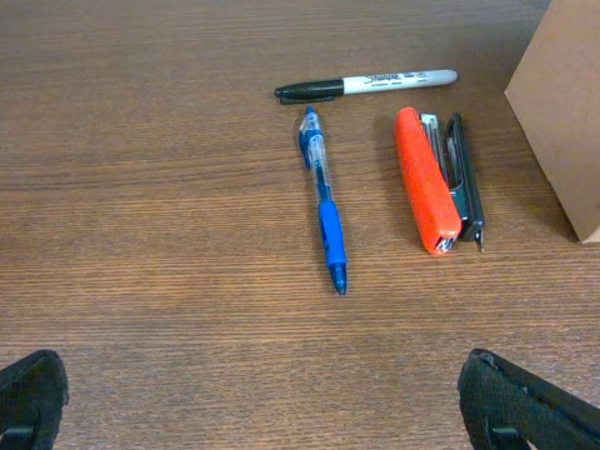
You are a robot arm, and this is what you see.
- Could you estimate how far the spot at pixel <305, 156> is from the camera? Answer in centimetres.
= 27.3
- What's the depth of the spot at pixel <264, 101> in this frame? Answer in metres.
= 0.309
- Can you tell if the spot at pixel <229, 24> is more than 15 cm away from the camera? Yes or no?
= Yes
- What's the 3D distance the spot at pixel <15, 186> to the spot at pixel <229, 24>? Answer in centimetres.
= 23.2
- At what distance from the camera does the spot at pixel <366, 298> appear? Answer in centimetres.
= 22.0
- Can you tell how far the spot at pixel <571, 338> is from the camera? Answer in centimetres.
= 20.9
